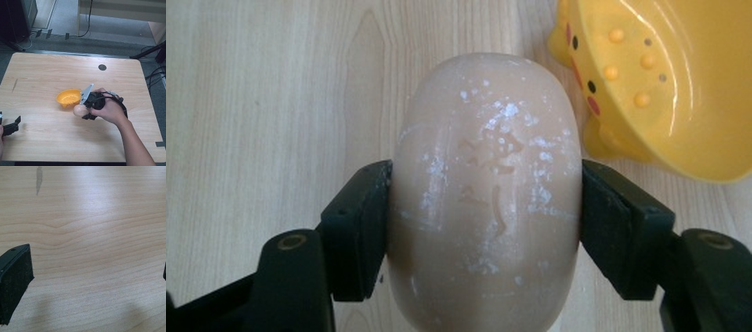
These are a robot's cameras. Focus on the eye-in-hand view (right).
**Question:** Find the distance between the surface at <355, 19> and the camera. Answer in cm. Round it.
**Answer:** 18 cm

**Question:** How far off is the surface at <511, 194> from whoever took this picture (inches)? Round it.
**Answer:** 3 in

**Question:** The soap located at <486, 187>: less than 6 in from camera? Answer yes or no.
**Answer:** yes

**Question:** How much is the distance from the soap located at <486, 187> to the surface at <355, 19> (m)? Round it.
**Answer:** 0.16 m

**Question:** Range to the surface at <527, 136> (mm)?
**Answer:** 76 mm

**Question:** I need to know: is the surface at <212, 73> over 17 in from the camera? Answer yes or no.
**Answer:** no

